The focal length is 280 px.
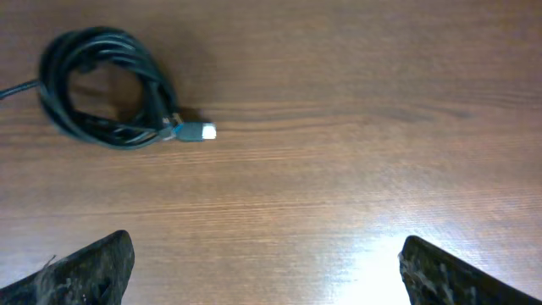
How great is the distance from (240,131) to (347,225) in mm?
135

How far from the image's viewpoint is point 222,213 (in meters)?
0.261

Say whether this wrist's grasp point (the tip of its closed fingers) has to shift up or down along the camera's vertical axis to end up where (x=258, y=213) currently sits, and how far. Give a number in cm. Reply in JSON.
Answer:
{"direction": "down", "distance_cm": 2.4}

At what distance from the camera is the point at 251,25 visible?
271mm

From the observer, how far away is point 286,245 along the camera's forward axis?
25.8 centimetres

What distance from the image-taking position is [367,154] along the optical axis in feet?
0.856

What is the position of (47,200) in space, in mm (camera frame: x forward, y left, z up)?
(266, 217, -48)

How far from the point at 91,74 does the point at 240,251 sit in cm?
22.8

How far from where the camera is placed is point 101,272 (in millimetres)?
77

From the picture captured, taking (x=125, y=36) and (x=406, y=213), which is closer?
(x=125, y=36)

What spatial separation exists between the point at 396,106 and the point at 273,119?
0.119 m

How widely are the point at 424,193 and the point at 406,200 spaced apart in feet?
0.059

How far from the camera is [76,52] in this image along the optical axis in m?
0.218

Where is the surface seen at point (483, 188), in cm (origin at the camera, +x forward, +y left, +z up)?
(25.7, -20.3, -3.5)

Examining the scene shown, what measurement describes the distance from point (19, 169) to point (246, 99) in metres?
0.235

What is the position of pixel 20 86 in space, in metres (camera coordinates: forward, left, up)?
(0.251, 0.228, 0.060)

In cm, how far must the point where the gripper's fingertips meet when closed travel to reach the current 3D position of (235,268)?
18.3

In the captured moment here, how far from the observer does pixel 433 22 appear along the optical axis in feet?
0.876

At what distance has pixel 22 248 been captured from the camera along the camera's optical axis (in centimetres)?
26.4

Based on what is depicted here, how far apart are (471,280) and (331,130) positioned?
0.205 metres

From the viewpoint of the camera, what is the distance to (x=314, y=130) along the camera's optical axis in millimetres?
263

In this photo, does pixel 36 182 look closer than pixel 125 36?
No

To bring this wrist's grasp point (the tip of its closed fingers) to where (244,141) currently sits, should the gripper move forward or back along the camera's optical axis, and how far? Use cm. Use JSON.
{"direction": "forward", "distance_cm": 17.0}

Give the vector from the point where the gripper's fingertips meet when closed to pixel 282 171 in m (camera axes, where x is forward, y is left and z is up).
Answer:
(0.167, -0.013, 0.016)
